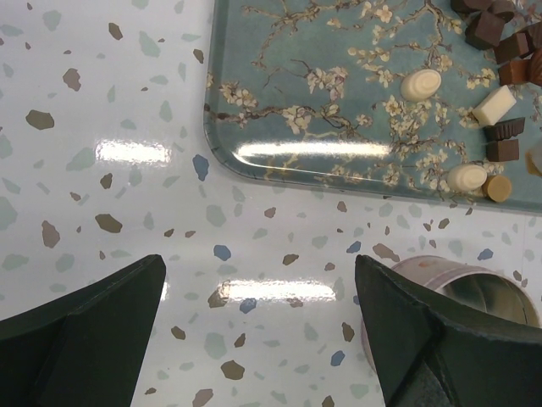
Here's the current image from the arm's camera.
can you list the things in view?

a blue-green floral tray, brown and cream chocolates, a pinkish round container, a speckled surface and two dark gripper fingers.

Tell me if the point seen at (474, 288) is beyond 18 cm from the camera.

Yes

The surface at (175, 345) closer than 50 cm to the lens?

Yes

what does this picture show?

a gripper's two dark fingers are over a white speckled surface, with a pinkish cylindrical container at the right and a floral tray of chocolates at the top right.

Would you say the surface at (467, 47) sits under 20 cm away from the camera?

No

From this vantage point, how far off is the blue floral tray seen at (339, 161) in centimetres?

29.4

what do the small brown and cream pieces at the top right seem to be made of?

they look like they're made of chocolate.

